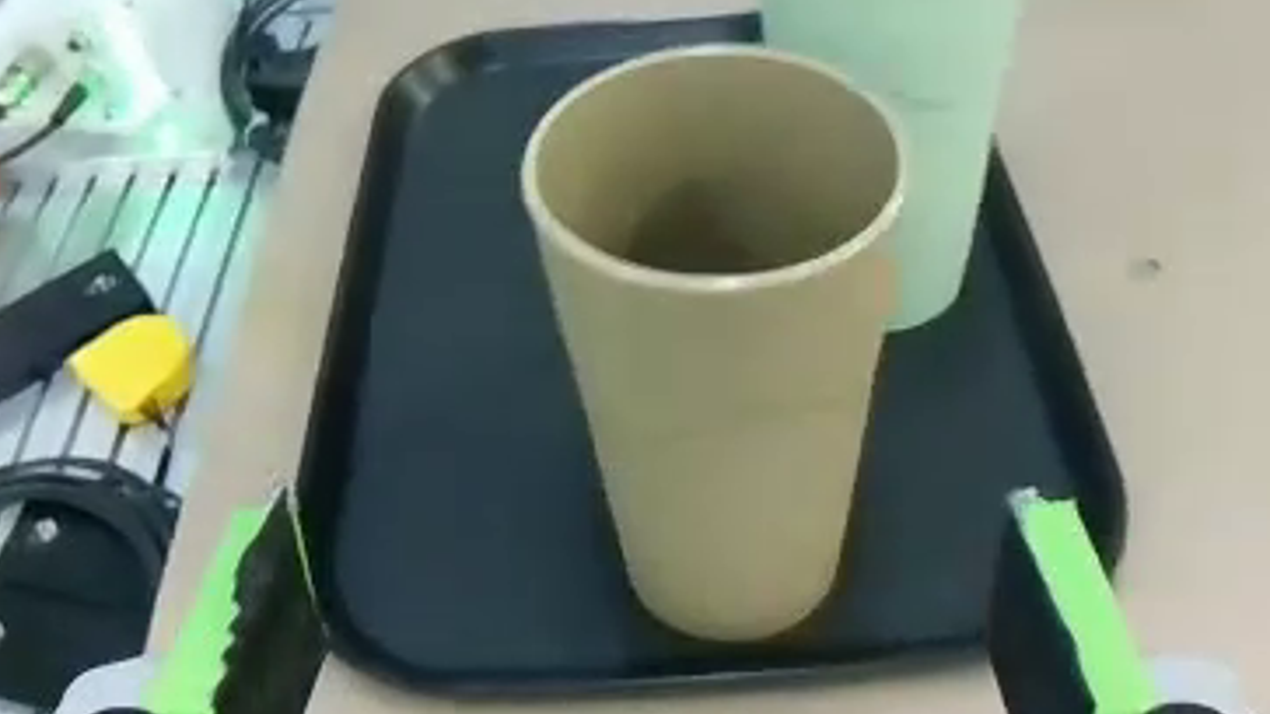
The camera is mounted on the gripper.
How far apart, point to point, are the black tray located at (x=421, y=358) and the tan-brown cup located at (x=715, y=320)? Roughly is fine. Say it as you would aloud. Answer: two hundred twenty-three millimetres
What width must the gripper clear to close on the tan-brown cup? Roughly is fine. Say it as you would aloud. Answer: seventy-three millimetres
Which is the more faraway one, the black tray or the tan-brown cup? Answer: the black tray
